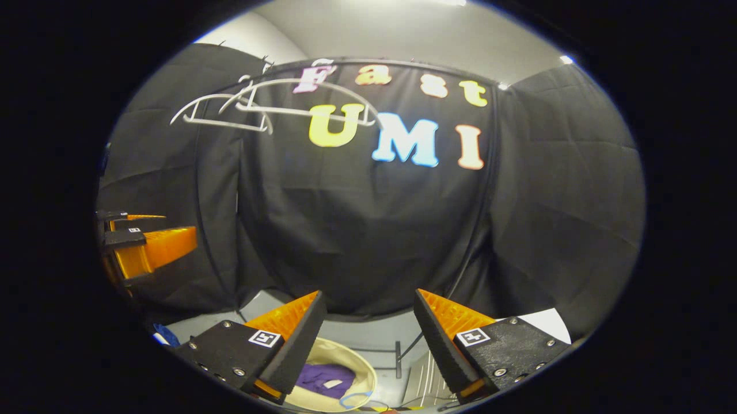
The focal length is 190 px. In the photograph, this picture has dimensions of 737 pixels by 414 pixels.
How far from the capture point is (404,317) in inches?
42.76

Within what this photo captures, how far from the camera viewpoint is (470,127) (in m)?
0.819

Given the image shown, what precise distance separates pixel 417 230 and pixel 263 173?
91.1 centimetres

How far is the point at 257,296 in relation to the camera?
1.050m

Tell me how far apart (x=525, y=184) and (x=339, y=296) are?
1255 millimetres

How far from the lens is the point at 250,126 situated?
85.0 centimetres

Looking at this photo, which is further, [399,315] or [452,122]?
[399,315]

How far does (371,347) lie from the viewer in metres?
0.831

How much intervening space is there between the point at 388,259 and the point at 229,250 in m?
0.976

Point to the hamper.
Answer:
(363, 367)

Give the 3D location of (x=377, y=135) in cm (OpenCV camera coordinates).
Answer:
(3.8, -43.5, 85.8)

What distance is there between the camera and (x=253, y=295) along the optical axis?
40.89 inches

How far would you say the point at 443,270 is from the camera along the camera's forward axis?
1.026 meters

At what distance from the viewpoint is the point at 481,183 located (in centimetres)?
87.7

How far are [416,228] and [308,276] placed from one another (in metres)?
0.699

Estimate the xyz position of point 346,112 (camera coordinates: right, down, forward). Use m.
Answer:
(-0.128, -0.605, 0.863)
